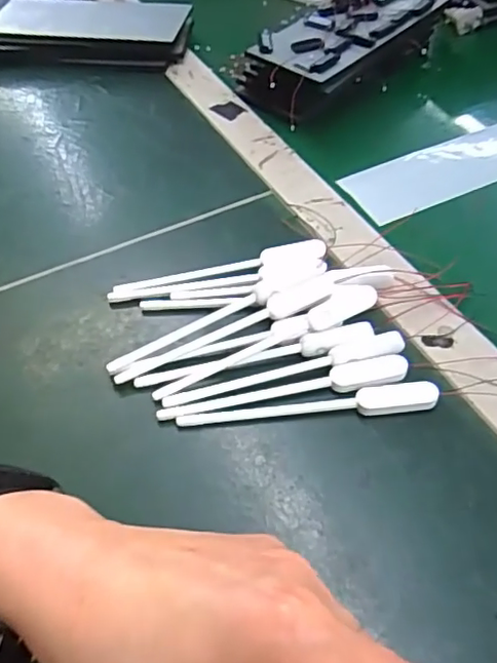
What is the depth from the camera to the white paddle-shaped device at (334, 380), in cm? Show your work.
Opposite edges: (157, 418), (407, 365)
Actual span parallel to the image plane ≈ 14.7 cm
Span in the image = √((407 - 157)² + (418 - 365)²) = 256 px
Focal length ≈ 600 px
Depth = focal length × actual span / span in the image = 600 × 14.7 / 256 = 34.5 cm
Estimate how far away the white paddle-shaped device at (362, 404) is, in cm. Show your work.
Opposite edges: (175, 423), (440, 394)
Actual span parallel to the image plane ≈ 14.9 cm
Span in the image = √((440 - 175)² + (423 - 394)²) = 267 px
Depth = focal length × actual span / span in the image = 600 × 14.9 / 267 = 33.5 cm
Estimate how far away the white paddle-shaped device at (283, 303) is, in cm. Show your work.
Opposite edges: (114, 374), (333, 282)
Actual span parallel to the image plane ≈ 14.5 cm
Span in the image = √((333 - 114)² + (374 - 282)²) = 238 px
Depth = focal length × actual span / span in the image = 600 × 14.5 / 238 = 36.6 cm
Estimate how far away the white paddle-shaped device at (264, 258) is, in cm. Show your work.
Opposite edges: (113, 286), (326, 247)
Actual span parallel to the image plane ≈ 14.8 cm
Span in the image = √((326 - 113)² + (286 - 247)²) = 217 px
Depth = focal length × actual span / span in the image = 600 × 14.8 / 217 = 40.9 cm
